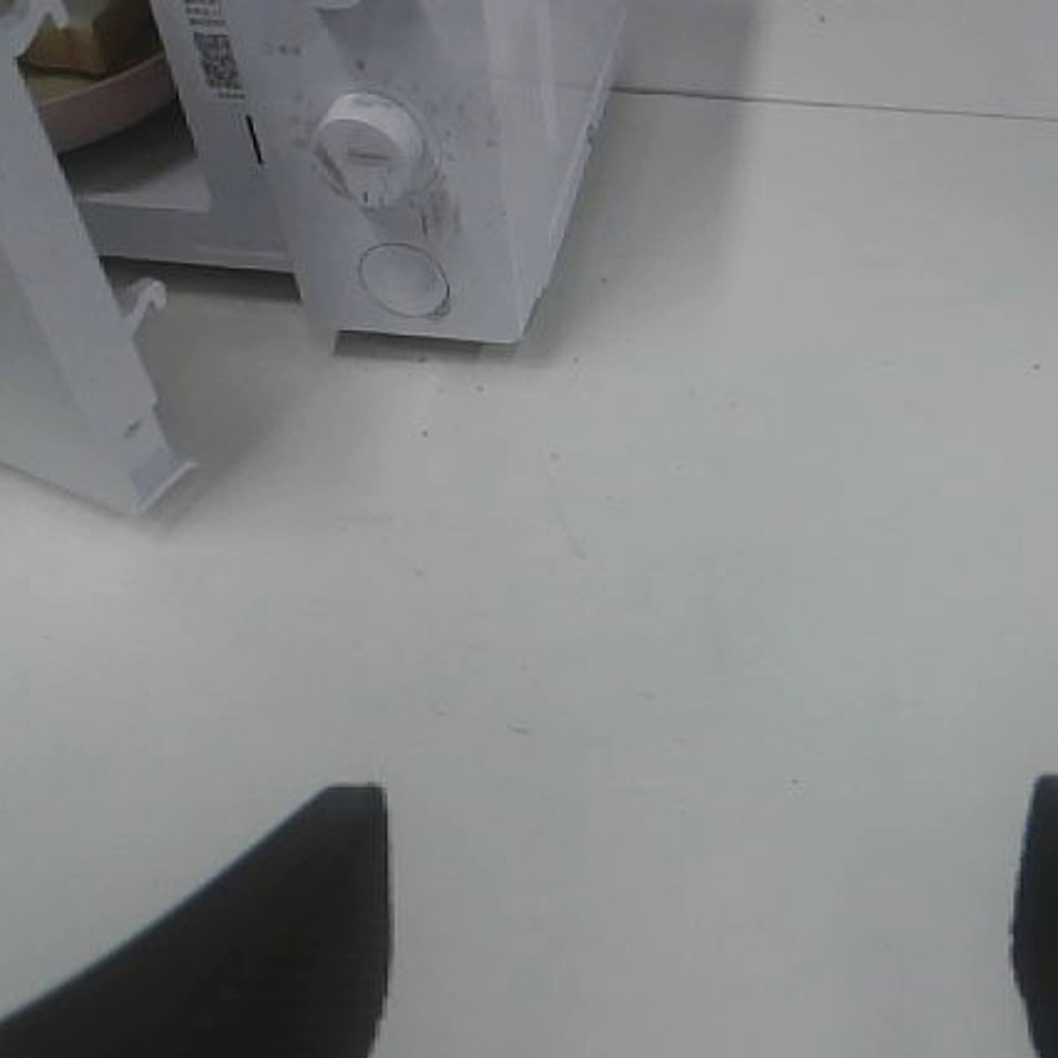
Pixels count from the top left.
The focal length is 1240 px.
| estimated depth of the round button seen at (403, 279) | 50.8 centimetres |
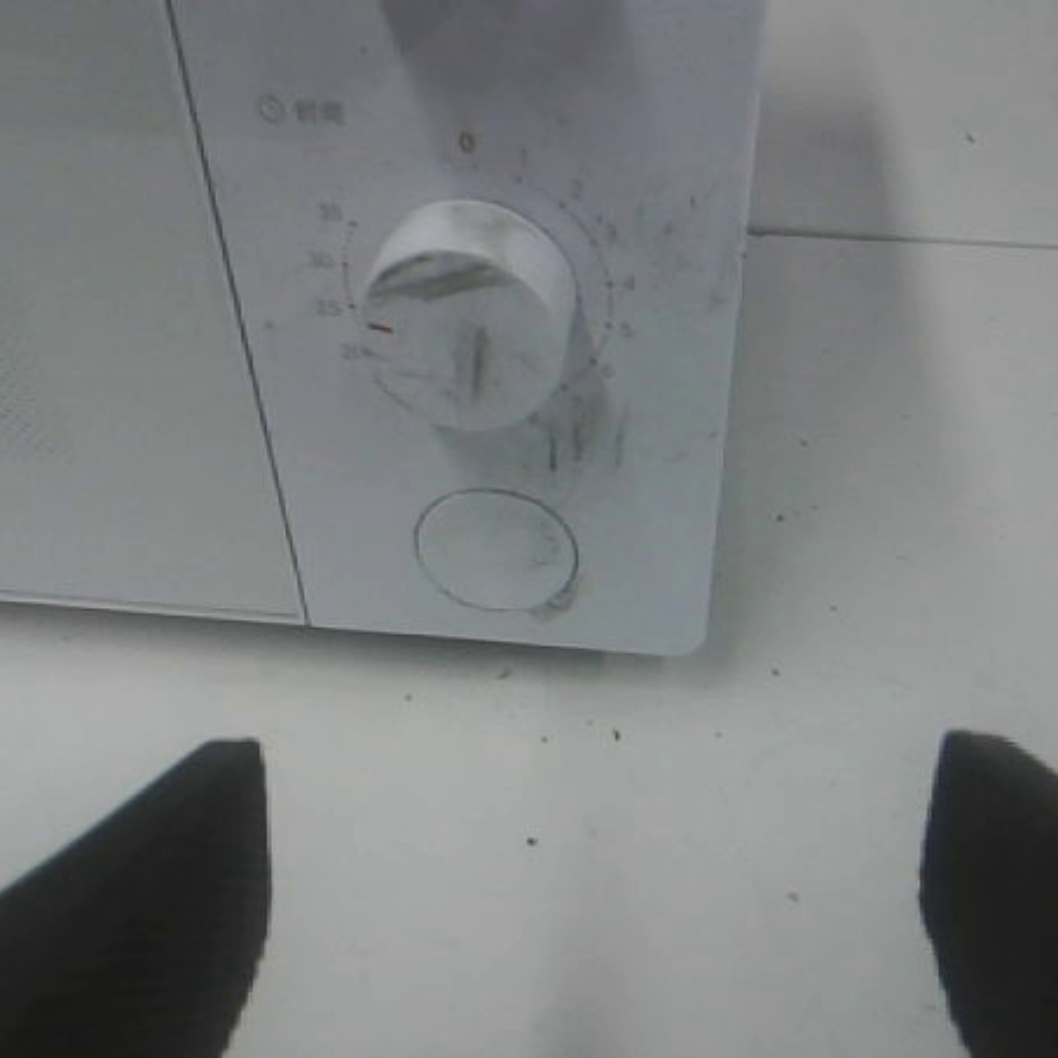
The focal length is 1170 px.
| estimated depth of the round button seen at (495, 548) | 25.3 centimetres |
